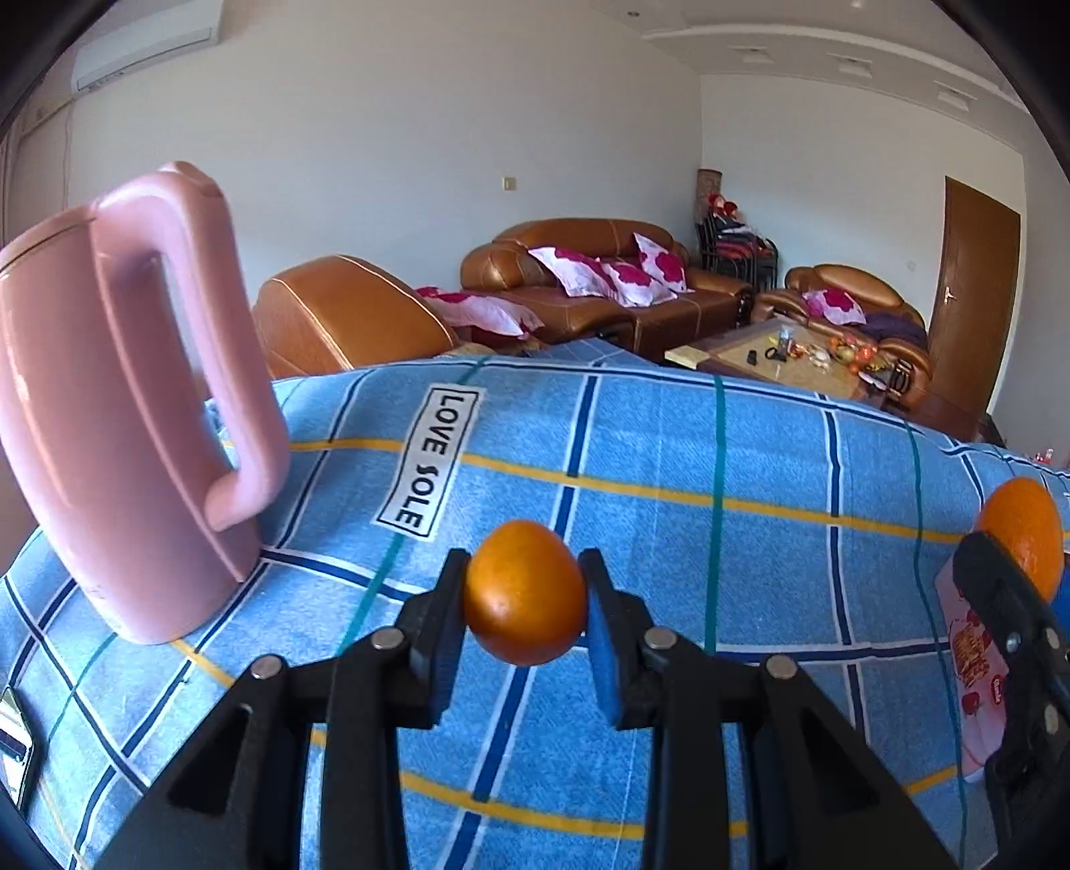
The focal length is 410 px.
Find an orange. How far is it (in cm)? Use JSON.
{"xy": [525, 590], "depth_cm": 9.4}
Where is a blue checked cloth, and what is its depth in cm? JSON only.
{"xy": [763, 502], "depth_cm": 18.9}
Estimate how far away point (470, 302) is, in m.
1.237
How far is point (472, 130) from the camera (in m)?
1.780
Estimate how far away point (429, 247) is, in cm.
200.4
